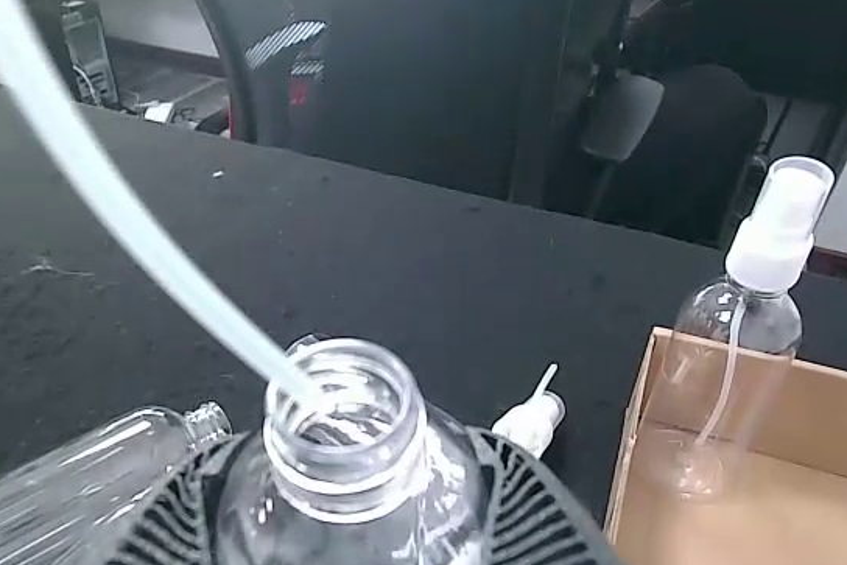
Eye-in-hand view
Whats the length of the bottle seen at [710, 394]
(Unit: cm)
Approximately 13.4 cm

